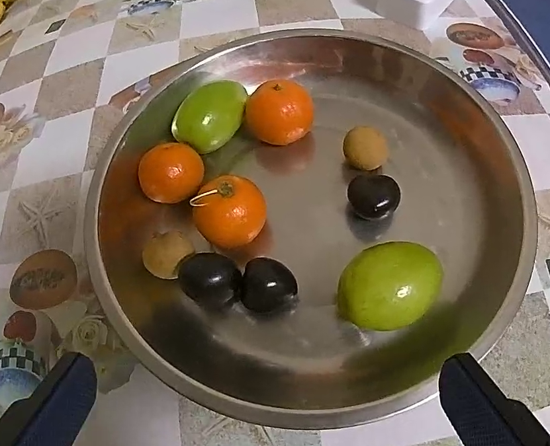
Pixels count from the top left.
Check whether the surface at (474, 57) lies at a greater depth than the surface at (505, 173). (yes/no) Yes
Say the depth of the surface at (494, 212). 0.192 metres
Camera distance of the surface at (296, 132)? 0.226 metres
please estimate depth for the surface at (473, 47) 0.275 metres
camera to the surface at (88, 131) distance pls 0.267 metres
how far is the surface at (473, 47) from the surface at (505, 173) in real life 0.148 metres
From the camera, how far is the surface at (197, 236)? 0.217 metres
